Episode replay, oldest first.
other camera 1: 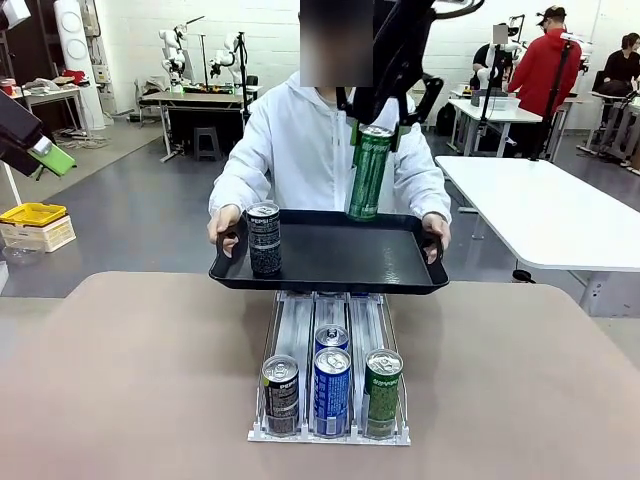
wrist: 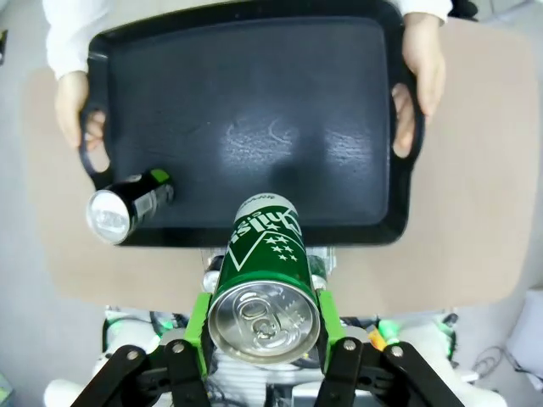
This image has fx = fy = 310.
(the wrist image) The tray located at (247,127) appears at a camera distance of 349mm.
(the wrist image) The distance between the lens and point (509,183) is 500mm.
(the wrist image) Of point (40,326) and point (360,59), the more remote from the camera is point (40,326).
